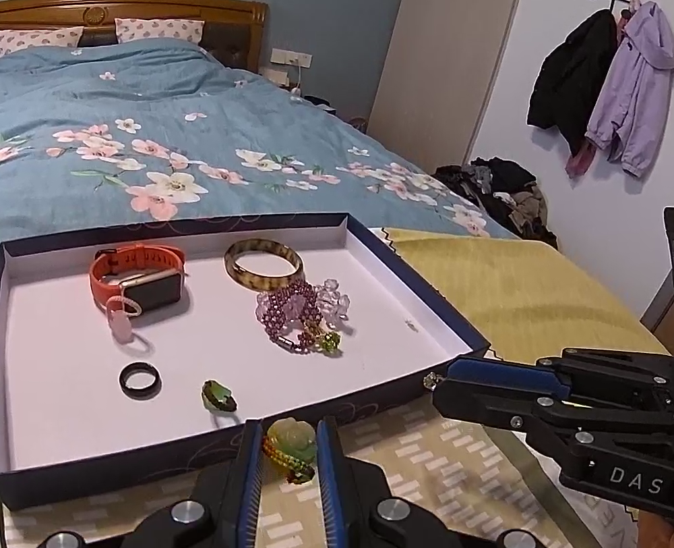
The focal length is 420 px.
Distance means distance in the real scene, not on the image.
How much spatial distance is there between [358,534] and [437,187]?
3.342ft

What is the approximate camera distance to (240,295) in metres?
0.292

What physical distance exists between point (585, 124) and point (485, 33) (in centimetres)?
84.1

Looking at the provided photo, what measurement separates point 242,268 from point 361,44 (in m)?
2.598

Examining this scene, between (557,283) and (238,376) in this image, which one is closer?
(238,376)

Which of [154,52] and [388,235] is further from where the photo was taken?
[154,52]

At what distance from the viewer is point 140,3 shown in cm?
161.2

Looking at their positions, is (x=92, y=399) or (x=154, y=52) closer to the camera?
(x=92, y=399)

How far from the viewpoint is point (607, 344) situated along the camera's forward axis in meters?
0.406

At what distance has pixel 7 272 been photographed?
0.743 ft

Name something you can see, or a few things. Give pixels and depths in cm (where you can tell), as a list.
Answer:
- amber bangle (262, 263)
- wall (614, 79)
- dark blue tray (114, 477): 14.2 cm
- green-stone ring (218, 396)
- orange smartwatch (137, 282): 23.3 cm
- black ring (140, 379)

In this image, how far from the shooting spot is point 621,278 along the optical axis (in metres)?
1.406

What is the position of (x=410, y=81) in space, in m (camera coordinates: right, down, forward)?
(0.480, -1.211, 2.388)

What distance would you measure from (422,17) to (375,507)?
2748 mm

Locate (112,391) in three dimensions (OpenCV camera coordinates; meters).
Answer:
(-0.120, 0.061, 0.192)

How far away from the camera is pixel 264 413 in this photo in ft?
0.699

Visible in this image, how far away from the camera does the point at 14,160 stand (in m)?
0.487

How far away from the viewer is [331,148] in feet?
3.566
